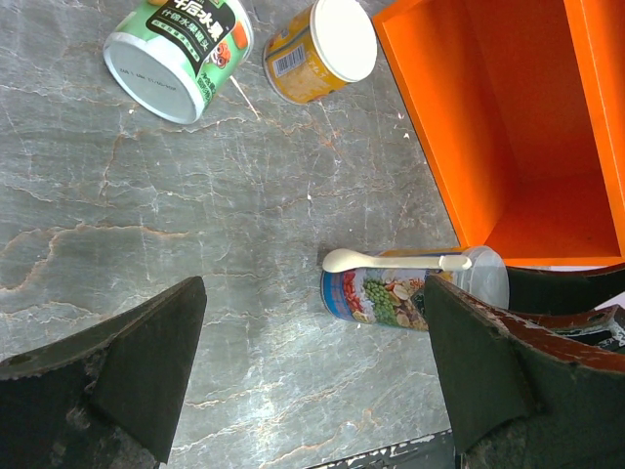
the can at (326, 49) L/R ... Right
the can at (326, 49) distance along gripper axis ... 202mm
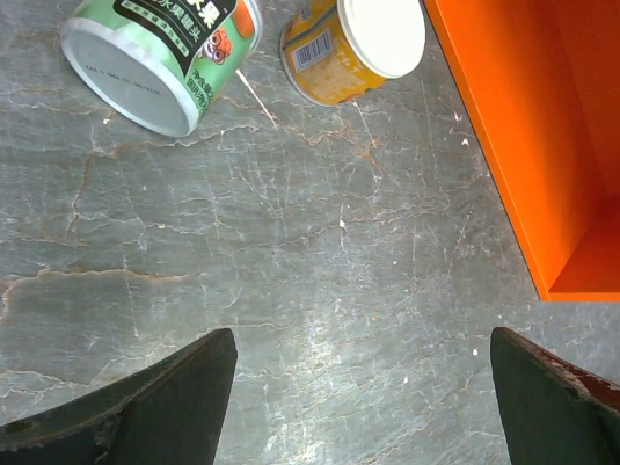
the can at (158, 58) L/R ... Left
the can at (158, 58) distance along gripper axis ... 111mm
